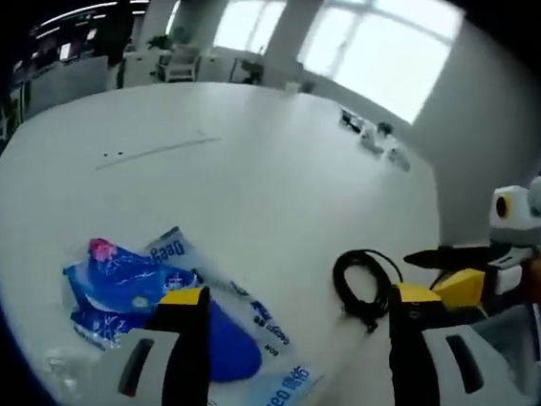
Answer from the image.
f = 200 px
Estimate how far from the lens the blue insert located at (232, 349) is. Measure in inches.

Approx. 5.7 inches.

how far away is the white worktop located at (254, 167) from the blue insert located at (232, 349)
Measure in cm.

Approx. 31.7 centimetres.

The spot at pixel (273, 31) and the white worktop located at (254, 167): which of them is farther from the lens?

The spot at pixel (273, 31).

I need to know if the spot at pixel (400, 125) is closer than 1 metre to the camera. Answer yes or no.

No.

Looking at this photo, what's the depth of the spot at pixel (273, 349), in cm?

Approx. 15.6 centimetres.

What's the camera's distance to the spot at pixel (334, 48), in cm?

Approx. 189.1 centimetres.

